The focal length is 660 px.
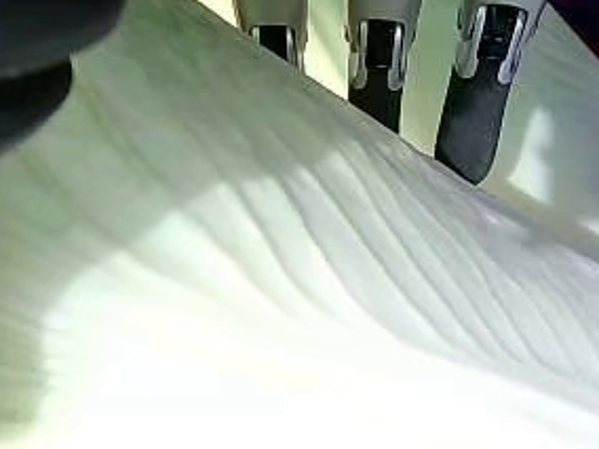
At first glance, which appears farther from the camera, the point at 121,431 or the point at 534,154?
the point at 534,154

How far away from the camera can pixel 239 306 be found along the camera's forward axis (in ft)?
0.326

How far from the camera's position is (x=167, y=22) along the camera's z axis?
0.102 meters

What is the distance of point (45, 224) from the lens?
91 mm

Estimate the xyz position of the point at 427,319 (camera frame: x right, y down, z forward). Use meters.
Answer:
(0.021, 0.016, 0.114)

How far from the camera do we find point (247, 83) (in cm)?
10.7

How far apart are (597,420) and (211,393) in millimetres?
79

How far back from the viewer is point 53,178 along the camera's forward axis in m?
0.091

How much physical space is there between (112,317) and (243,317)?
0.018 metres

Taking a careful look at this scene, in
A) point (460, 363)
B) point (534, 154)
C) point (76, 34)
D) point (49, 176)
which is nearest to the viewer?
point (76, 34)

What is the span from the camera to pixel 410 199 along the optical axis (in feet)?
0.386

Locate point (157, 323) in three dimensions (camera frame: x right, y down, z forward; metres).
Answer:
(-0.020, 0.014, 0.096)

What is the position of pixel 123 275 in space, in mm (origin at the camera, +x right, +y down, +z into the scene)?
(-24, 7, 93)

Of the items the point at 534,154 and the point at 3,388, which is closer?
the point at 3,388

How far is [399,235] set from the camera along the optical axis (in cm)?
11.4

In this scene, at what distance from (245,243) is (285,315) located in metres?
0.013

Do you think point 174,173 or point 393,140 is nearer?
point 174,173

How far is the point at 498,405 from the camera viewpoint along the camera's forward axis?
121 millimetres

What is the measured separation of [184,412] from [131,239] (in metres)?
0.029

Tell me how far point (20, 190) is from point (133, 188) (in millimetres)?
14

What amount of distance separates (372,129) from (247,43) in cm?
2.6

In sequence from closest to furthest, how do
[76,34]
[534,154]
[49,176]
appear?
[76,34]
[49,176]
[534,154]

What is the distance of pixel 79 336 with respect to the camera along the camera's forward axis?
0.094 m
